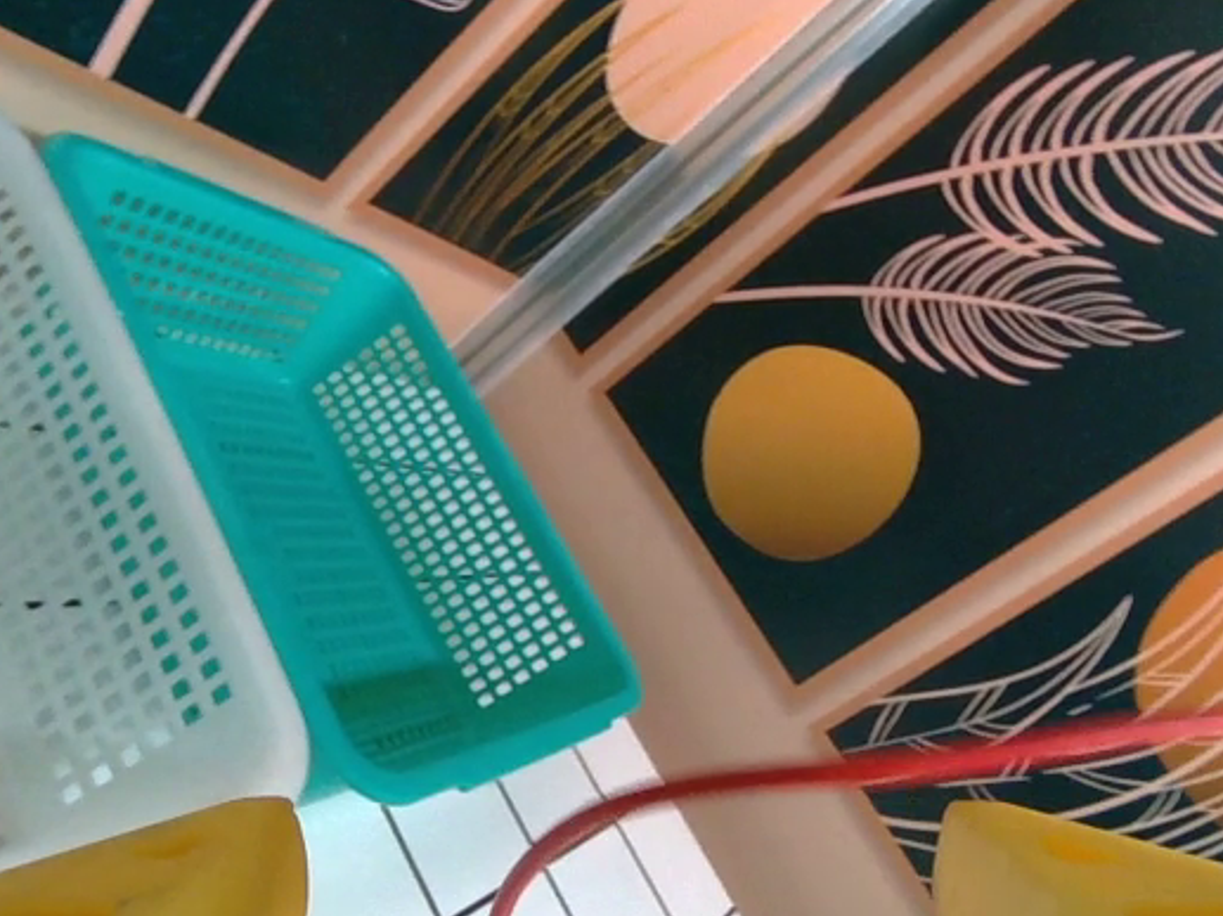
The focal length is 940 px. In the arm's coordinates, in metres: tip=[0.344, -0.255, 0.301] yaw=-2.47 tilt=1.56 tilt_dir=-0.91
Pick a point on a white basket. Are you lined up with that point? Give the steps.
White basket: at (65, 547)
Where the gripper would land if lowered vertically: below the image
Error right in the image ≈ -0.063 m
Error up in the image ≈ 0.239 m
Image right, in the arm's axes = (cos(yaw), sin(yaw)) = (cos(-2.47), sin(-2.47)) = (-0.783, -0.622)
Image up, in the arm's axes = (-sin(yaw), cos(yaw)) = (0.622, -0.783)
Move = error right × image right + error up × image up = -0.063 × (-0.783, -0.622) + 0.239 × (0.622, -0.783) = (0.198, -0.148) m
Target = tip + move = (0.344, -0.255) + (0.198, -0.148) = (0.542, -0.403) m
Distance to move = √(0.198² + (-0.148)²) = 0.247 m
Lined up (within 0.02 m)? 0.247 ≥ 0.02, so no
